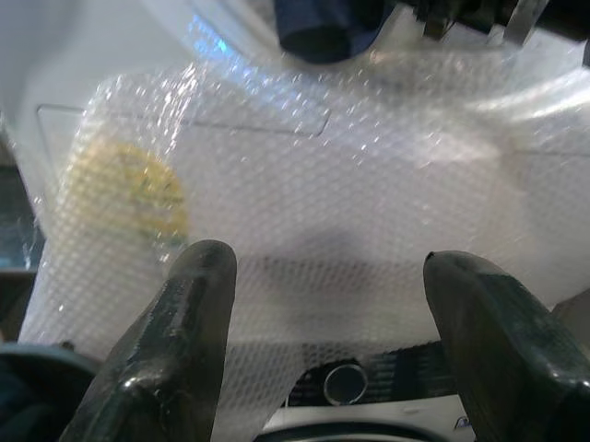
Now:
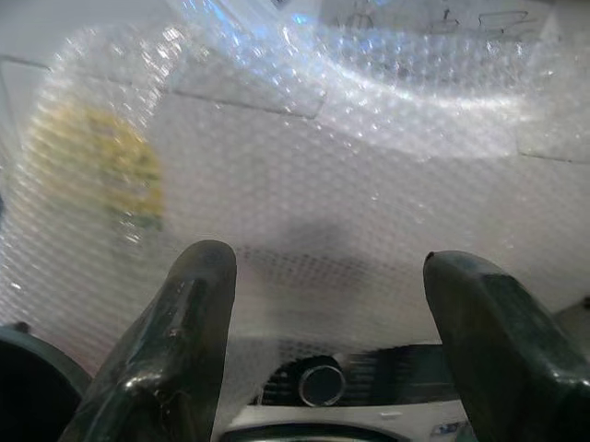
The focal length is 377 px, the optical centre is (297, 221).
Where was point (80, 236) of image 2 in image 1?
[116, 258]
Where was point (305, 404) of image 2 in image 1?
[329, 404]
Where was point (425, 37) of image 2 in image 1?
[417, 53]
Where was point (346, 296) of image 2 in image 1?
[362, 298]
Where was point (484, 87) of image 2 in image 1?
[474, 94]
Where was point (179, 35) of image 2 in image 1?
[194, 73]
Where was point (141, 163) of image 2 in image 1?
[167, 189]
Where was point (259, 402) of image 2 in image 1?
[286, 404]
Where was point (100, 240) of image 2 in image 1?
[134, 261]
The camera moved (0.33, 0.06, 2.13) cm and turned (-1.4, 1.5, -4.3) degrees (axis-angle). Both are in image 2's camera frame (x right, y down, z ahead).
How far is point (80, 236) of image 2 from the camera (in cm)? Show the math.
Same point in image 1: (116, 258)
Lens distortion: small
Without the rotation = (116, 258) rotated by (1.4, -1.5, 4.3) degrees = (102, 235)
Shift in x = 102 − 80 = 22 px
Pixels from centre = 102 − 297 = -195 px
Depth = (focal length × move right − pixels from centre × move ahead) / shift = (377 × 0.33 − (-195) × 2.13) / 22 = (124.41 − (-415.35)) / 22 = 539.76 / 22 = 24.5 cm
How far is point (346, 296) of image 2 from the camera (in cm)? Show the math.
Same point in image 1: (362, 298)
Lens distortion: small
Without the rotation = (362, 298) rotated by (1.4, -1.5, 4.3) degrees = (346, 292)
Shift in y = 292 − 296 = -4 px, too small to triangulate
Estimated depth ≈ 31.4 cm
